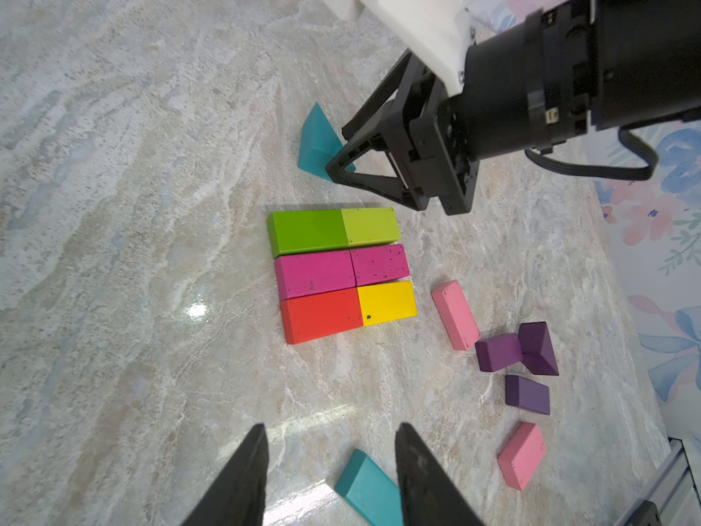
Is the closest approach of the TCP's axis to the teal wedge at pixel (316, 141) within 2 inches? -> no
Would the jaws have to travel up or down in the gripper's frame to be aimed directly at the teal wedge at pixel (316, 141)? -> up
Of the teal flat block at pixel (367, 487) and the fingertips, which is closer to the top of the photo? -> the fingertips
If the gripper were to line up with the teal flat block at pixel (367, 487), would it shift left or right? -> right
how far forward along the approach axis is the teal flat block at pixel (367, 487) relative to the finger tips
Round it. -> about 6 centimetres
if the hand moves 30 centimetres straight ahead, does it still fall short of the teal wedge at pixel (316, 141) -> no
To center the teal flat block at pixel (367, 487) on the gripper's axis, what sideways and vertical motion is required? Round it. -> right: 2 centimetres and down: 13 centimetres
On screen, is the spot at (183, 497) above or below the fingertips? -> below
